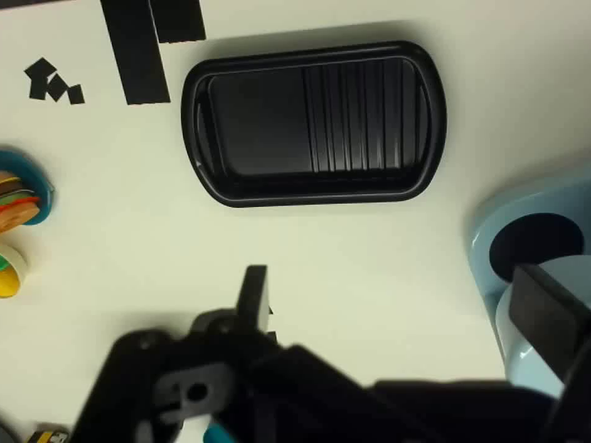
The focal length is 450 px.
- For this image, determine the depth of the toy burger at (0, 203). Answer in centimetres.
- Looks like 52.0cm.
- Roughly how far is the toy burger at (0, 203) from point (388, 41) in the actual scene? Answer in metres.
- 0.460m
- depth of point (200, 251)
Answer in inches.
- Roughly 22.4in from the viewpoint.
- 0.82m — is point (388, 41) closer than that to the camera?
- yep
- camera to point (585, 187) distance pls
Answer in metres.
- It's roughly 0.411m from the lens.
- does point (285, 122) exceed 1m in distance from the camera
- nope
